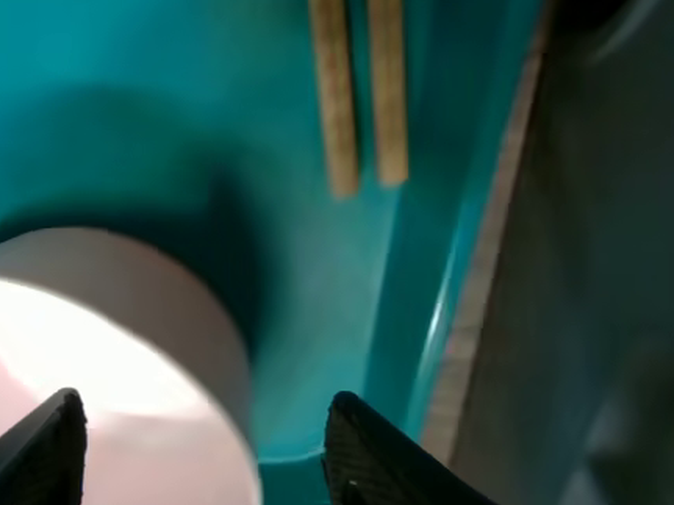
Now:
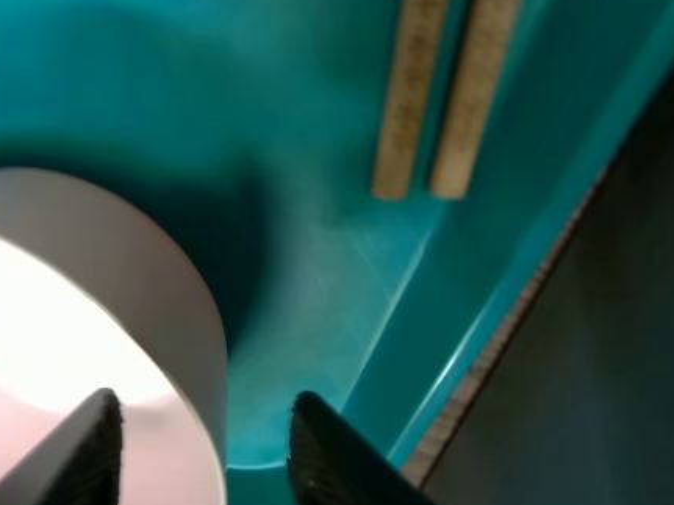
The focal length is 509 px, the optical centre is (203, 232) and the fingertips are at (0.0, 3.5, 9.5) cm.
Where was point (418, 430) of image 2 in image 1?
[423, 396]
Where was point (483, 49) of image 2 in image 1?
[385, 57]
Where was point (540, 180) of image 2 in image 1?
[461, 154]
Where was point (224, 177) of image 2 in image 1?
[210, 201]
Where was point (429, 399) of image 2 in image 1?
[424, 365]
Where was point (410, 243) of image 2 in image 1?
[377, 226]
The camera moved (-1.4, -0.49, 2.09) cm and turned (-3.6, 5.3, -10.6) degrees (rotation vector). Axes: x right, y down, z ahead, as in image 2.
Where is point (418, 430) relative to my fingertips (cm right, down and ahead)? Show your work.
In image 1: (423, 396)
Lens distortion: small
Without the rotation = (423, 396) rotated by (3.6, -5.3, 10.6) degrees = (337, 388)
Shift in x = 337 - 418 = -81 px
Pixels from centre = 337 - 203 = 134 px
Depth = (focal length * move right - pixels from centre * move ahead) / shift = (509 * (-1.4) - 134 * 2.09) / (-81) = (-712.6 - 280.06) / (-81) = -992.66 / (-81) = 12.3 cm
Right of the camera = (x - centre x) * depth / focal length = (418 - 203) * 12.3 / 509 = 5.2 cm
Down from the camera = (y - centre y) * depth / focal length = (430 - 232) * 12.3 / 509 = 4.8 cm
From the fingertips = (right, down, depth) - fingertips = (5.2, 4.8, 12.3) - (0.0, 3.5, 9.5) = (5.2, 1.3, 2.8) cm
Between the fingers? no
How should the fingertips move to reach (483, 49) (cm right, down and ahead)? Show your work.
In image 1: (385, 57)
Lens distortion: small
Without the rotation = (385, 57) rotated by (3.6, -5.3, 10.6) degrees = (368, 59)
Shift in x = 368 - 483 = -115 px
Pixels from centre = 368 - 203 = 165 px
Depth = (focal length * move right - pixels from centre * move ahead) / shift = (509 * (-1.4) - 165 * 2.09) / (-115) = (-712.6 - 344.85) / (-115) = -1057.45 / (-115) = 9.2 cm
Right of the camera = (x - centre x) * depth / focal length = (483 - 203) * 9.2 / 509 = 5.1 cm
Down from the camera = (y - centre y) * depth / focal length = (49 - 232) * 9.2 / 509 = -3.3 cm
From the fingertips = (right, down, depth) - fingertips = (5.1, -3.3, 9.2) - (0.0, 3.5, 9.5) = (5.1, -6.8, -0.3) cm
Between the fingers? no
